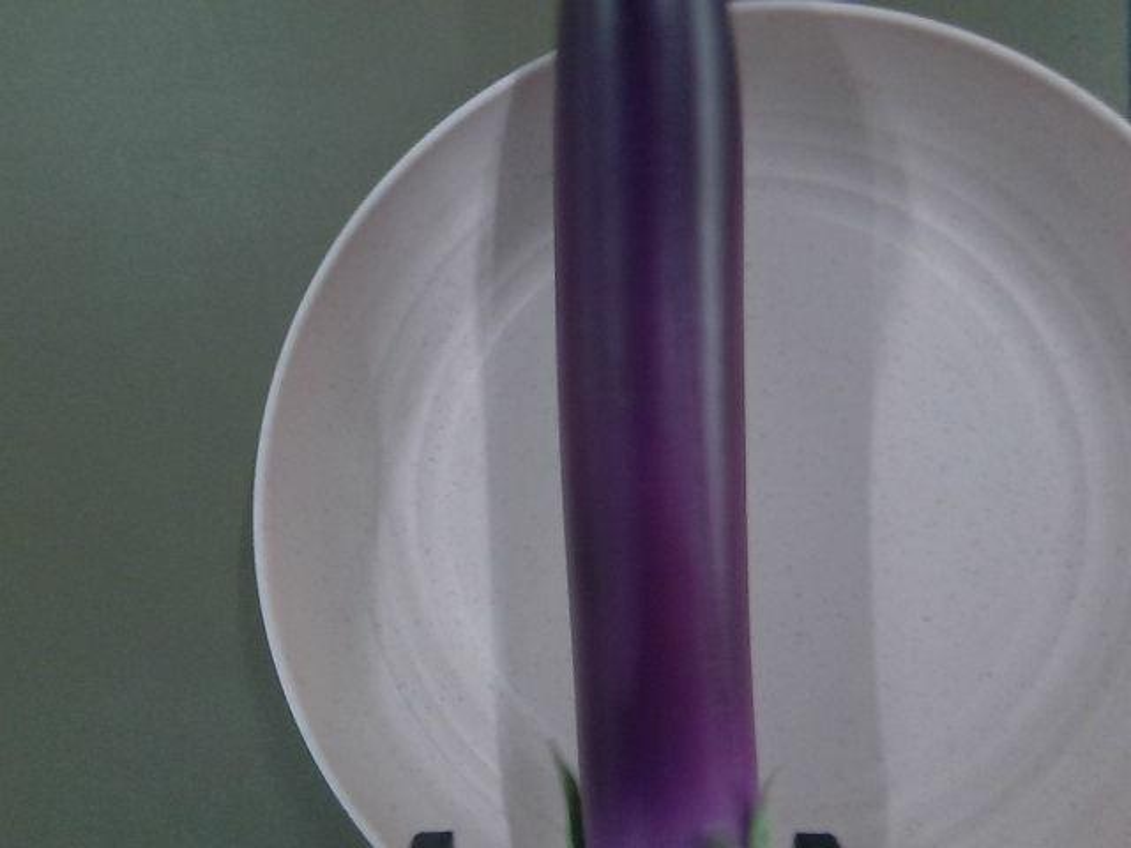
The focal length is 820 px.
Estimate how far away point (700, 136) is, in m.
0.17
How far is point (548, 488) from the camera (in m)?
0.21
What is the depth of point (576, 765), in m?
0.21
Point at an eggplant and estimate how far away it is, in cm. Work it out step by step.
Location: (654, 444)
Edges: (560, 426), (742, 421)
Size in pixels = sqrt((742 - 560)**2 + (426 - 421)**2) = 182 px
Physical size ~ 4.0 cm
Depth = focal length * physical size / size in pixels = 820 * 4.0 / 182 = 18.0 cm
